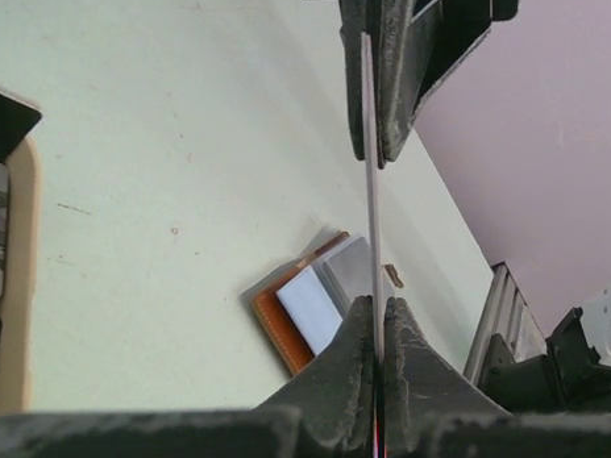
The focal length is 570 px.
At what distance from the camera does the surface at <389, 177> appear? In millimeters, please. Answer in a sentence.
The camera is separated from the surface at <389, 177> by 615mm.
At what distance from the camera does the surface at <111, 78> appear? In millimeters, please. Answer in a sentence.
The camera is separated from the surface at <111, 78> by 338mm.
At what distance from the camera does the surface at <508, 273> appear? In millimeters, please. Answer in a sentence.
The camera is separated from the surface at <508, 273> by 851mm.
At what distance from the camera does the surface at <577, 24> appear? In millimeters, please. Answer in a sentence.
The camera is separated from the surface at <577, 24> by 702mm.
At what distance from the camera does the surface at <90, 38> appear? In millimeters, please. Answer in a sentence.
The camera is separated from the surface at <90, 38> by 338mm.
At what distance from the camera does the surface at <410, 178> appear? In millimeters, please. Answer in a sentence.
The camera is separated from the surface at <410, 178> by 675mm.
